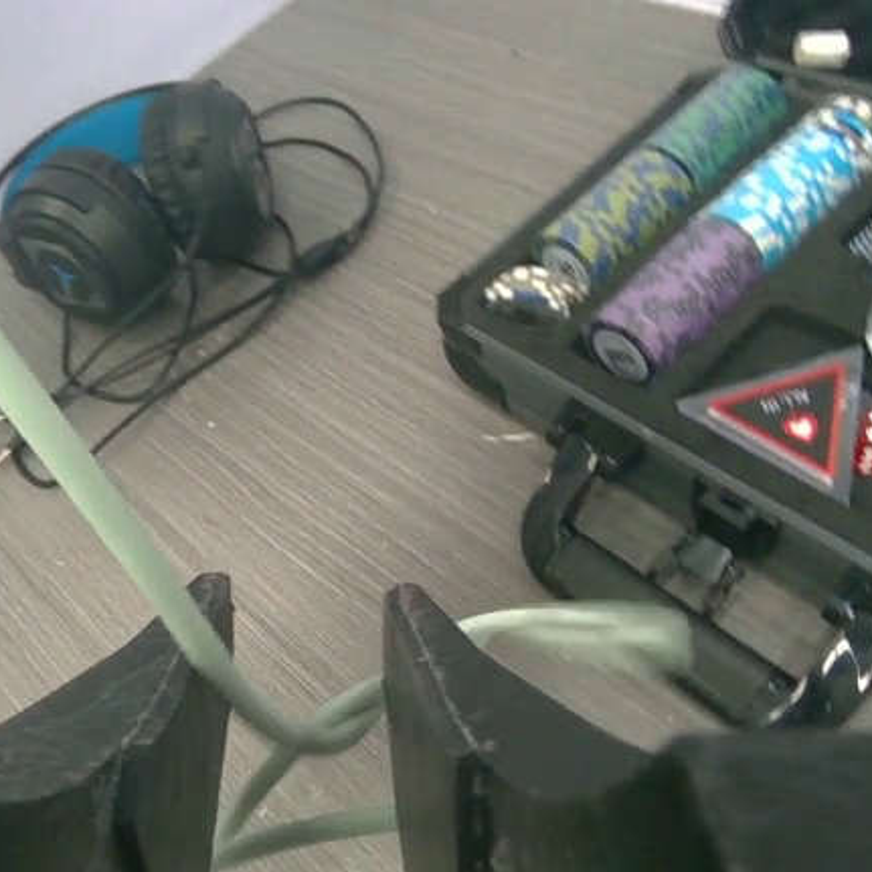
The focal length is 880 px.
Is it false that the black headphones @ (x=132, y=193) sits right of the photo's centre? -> Yes.
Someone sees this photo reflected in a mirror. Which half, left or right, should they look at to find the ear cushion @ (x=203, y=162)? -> Right.
